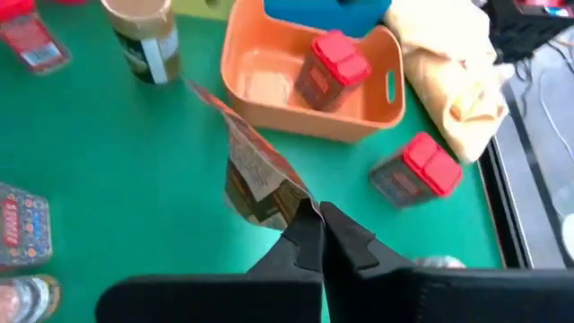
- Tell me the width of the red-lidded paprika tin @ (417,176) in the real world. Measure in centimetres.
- 6.2 centimetres
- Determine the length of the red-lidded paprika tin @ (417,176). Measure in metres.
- 0.091 metres
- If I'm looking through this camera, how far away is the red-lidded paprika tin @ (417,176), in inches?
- 12.1 inches
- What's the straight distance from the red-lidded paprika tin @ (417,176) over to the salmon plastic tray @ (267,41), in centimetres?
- 25.6 centimetres
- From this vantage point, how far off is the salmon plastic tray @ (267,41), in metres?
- 0.387 metres
